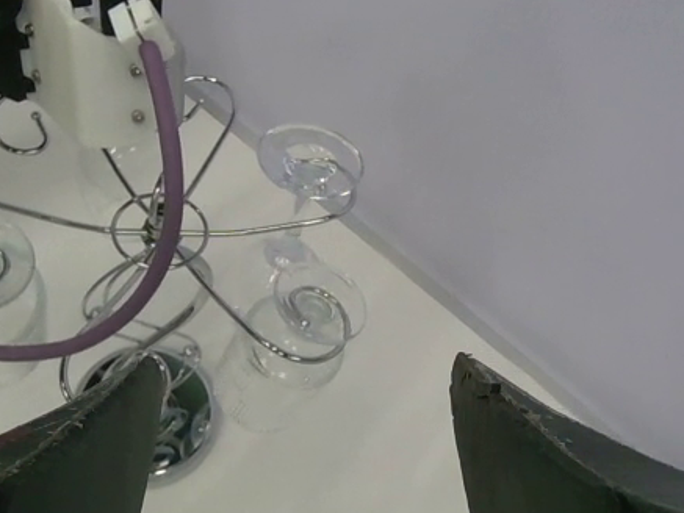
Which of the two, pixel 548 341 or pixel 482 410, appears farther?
pixel 548 341

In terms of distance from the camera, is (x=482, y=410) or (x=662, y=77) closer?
(x=482, y=410)

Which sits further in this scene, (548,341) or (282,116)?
(282,116)

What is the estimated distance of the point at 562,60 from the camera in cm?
57.7

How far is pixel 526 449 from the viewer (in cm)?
9.5

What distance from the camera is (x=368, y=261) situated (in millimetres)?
807

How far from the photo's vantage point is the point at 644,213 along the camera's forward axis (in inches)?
23.94

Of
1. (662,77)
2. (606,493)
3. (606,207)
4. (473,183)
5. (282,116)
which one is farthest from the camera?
(282,116)

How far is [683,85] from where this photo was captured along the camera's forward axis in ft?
1.729

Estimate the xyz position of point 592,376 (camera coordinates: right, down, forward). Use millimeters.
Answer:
(309, 149, 759)

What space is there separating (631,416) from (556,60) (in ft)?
1.472

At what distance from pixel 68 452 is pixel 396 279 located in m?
0.725

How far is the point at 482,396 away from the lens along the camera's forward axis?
0.393 ft

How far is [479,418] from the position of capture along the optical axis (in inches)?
4.75

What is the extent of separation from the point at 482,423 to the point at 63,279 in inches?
25.37

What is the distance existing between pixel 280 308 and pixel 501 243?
45.0cm

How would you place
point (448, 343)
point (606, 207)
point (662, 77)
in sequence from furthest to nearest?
point (448, 343), point (606, 207), point (662, 77)

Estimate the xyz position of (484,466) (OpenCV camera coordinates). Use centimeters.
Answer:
(2.8, 4.1, 11.8)

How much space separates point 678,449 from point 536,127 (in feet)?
1.438

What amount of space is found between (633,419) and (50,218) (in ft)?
2.441

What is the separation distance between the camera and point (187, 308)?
68.4 cm

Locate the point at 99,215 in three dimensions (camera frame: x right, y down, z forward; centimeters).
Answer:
(-29.1, -4.9, 72.8)

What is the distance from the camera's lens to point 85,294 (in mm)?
665
